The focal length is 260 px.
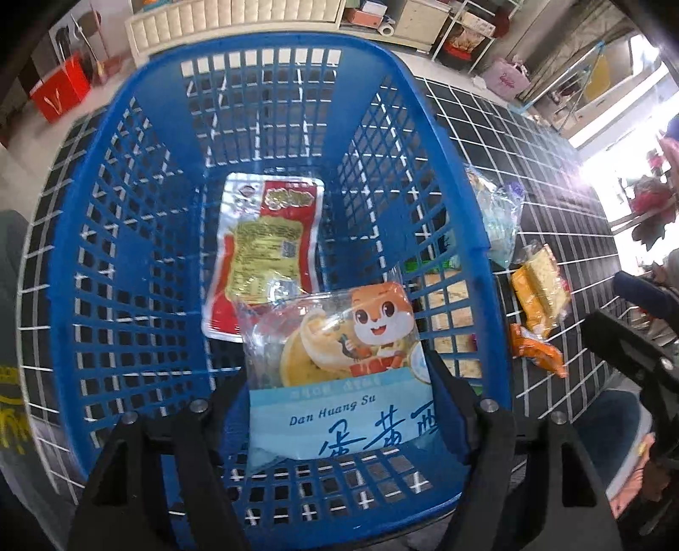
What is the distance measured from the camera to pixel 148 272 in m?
0.127

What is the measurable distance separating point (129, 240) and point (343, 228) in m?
0.165

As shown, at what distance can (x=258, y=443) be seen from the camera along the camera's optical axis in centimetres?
7.9

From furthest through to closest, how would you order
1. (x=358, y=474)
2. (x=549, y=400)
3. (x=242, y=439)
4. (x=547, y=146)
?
(x=547, y=146) → (x=549, y=400) → (x=358, y=474) → (x=242, y=439)

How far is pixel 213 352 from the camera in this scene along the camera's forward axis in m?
0.176

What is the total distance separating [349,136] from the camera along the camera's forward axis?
186 mm

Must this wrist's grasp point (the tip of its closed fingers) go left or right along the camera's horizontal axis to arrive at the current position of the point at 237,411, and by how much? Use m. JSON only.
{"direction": "left", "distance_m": 0.036}

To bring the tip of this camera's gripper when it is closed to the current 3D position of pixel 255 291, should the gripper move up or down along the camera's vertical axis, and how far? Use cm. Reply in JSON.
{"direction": "up", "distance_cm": 3.0}

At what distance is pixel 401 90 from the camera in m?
0.115

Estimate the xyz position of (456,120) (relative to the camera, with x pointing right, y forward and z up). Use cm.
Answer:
(16.8, 30.1, 24.2)

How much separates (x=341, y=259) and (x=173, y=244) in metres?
0.141

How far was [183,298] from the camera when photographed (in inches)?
6.93

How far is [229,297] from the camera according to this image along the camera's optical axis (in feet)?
0.589

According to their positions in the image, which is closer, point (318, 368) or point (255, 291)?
point (318, 368)

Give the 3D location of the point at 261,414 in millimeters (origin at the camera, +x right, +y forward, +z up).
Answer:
(-30, 84, -48)

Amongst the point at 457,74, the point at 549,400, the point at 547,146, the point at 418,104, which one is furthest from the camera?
the point at 457,74

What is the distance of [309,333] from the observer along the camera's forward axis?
97 mm

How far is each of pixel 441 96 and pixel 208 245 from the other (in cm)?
39.5

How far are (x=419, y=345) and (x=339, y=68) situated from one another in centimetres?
18.3

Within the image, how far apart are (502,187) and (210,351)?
370 mm

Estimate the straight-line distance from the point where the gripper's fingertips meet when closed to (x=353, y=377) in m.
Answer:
0.036

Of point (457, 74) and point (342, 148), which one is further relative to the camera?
point (457, 74)

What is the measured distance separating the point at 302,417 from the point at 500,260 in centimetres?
24.8

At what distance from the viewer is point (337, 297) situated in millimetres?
105

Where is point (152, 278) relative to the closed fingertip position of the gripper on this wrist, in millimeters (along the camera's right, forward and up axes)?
(-120, 1, 39)

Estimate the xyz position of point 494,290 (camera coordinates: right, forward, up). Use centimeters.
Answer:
(5.9, 8.9, -0.2)

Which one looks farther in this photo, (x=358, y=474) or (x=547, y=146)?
(x=547, y=146)
